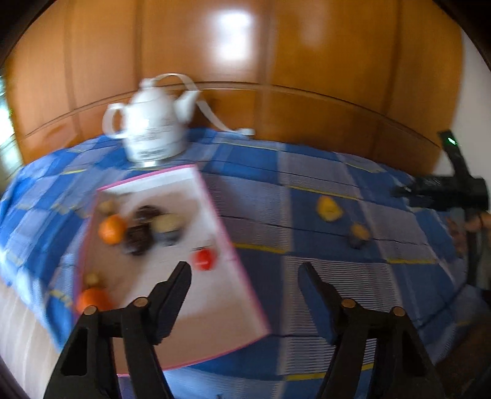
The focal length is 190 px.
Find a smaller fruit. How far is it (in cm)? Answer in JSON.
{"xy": [359, 234], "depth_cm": 24.2}
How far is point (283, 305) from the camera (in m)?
0.18
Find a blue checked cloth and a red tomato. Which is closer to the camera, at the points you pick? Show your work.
Blue checked cloth: at (299, 240), depth ≈ 25.7 cm
Red tomato: at (203, 259), depth ≈ 19.5 cm
Comparison: 19.5 < 25.7
Closer to the camera: red tomato
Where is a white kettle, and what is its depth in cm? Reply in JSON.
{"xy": [150, 129], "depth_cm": 32.5}
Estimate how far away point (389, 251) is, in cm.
24.6
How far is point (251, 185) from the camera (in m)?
0.34
